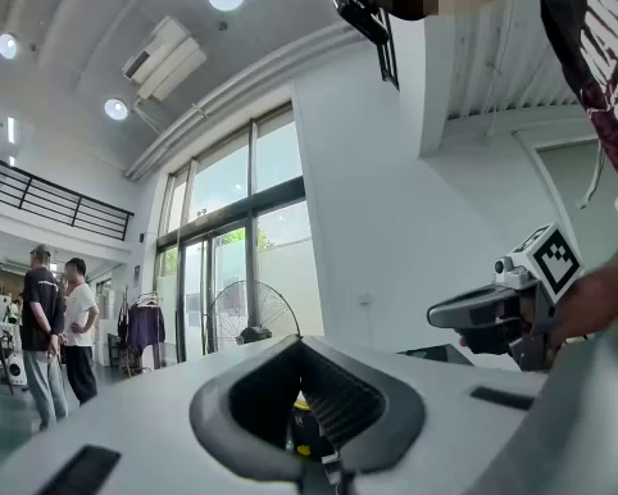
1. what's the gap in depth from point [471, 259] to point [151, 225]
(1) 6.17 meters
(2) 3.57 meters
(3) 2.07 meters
3
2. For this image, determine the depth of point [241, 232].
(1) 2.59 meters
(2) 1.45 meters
1
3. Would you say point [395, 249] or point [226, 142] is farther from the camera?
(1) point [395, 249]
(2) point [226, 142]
2
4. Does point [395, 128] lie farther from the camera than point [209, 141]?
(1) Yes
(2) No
2
